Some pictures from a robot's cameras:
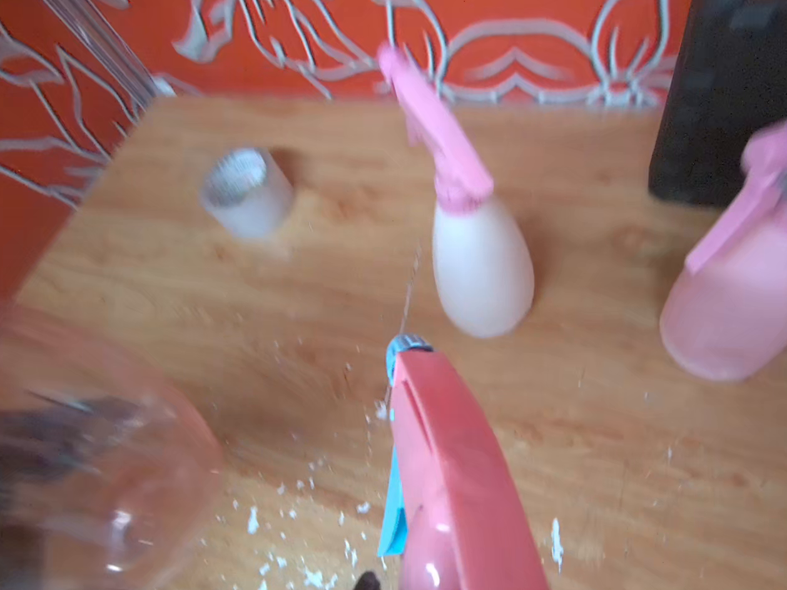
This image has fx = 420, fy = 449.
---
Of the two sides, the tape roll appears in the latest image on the left.
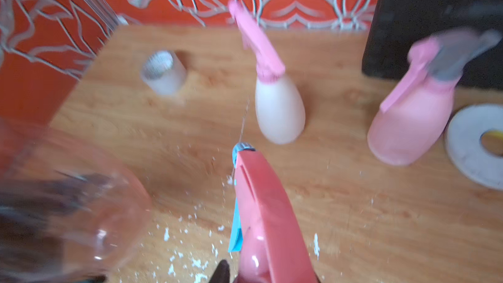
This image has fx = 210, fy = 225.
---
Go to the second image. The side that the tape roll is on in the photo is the left.
